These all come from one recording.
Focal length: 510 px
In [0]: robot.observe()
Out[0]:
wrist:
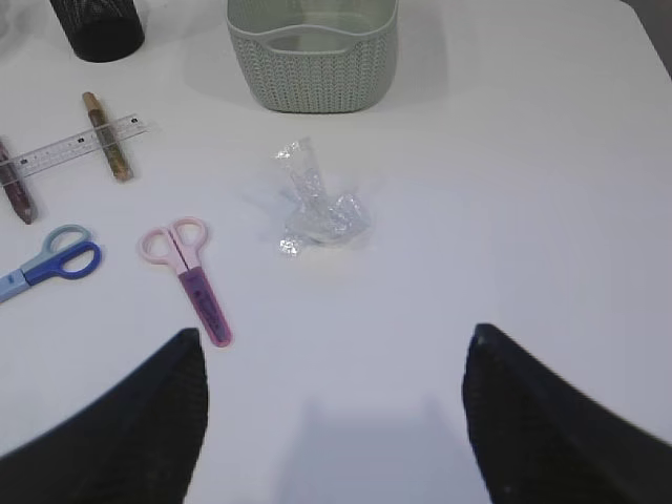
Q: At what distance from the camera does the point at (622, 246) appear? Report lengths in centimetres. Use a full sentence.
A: The point at (622, 246) has a depth from the camera of 40.0 cm.
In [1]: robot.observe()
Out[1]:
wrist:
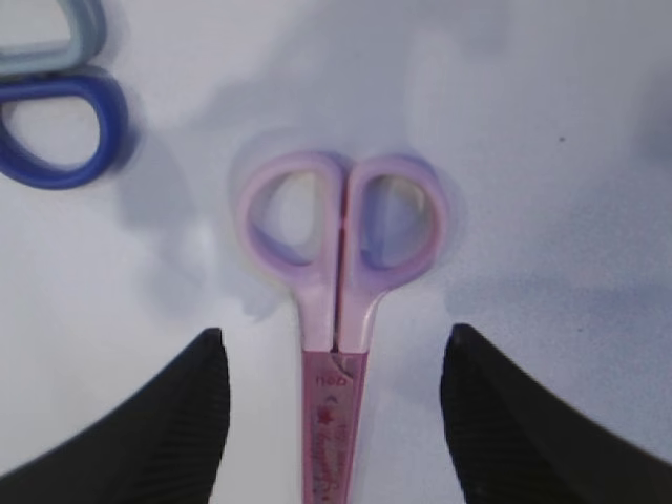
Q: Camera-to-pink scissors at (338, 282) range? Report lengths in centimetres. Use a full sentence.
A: From the viewpoint of this photo, the pink scissors at (338, 282) are 13.7 cm away.
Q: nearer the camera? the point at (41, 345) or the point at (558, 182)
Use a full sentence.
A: Looking at the point at (41, 345) and the point at (558, 182), the camera sits closer to the point at (558, 182).
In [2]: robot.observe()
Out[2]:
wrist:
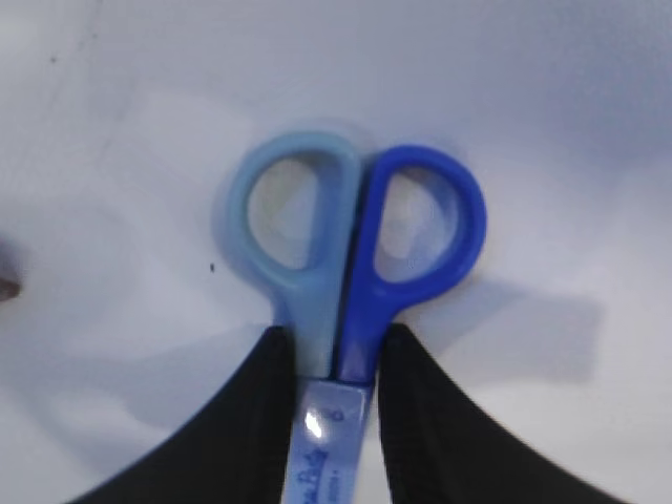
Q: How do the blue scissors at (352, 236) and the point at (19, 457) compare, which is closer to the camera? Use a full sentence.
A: Looking at the blue scissors at (352, 236) and the point at (19, 457), the camera sits closer to the blue scissors at (352, 236).
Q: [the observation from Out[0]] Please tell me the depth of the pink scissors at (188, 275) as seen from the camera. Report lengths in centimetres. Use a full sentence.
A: The scene depth at the pink scissors at (188, 275) is 38.9 cm.
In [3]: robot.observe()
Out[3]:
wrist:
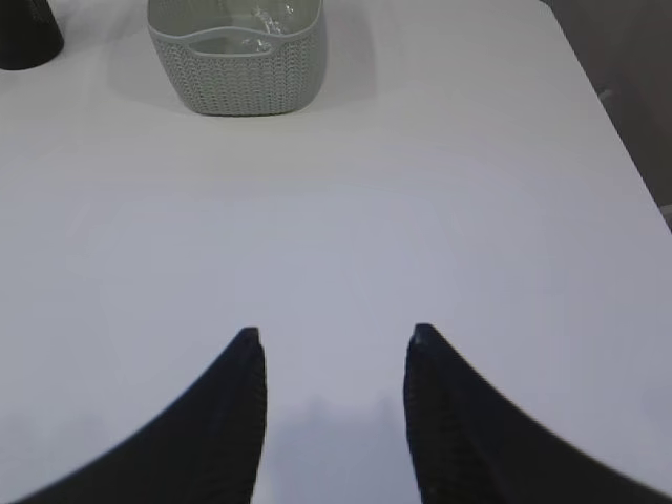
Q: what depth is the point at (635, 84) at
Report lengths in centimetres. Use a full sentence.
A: The point at (635, 84) lies at roughly 72.5 cm from the camera.
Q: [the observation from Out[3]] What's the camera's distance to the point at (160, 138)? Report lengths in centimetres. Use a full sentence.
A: The range from the camera to the point at (160, 138) is 47.8 cm.
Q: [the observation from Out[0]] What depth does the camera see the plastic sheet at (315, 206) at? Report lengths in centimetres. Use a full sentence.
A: From the lens, the plastic sheet at (315, 206) is about 43.4 cm away.
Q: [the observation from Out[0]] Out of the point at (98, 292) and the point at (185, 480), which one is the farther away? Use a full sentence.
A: Given the point at (98, 292) and the point at (185, 480), the farther one from the lens is the point at (98, 292).
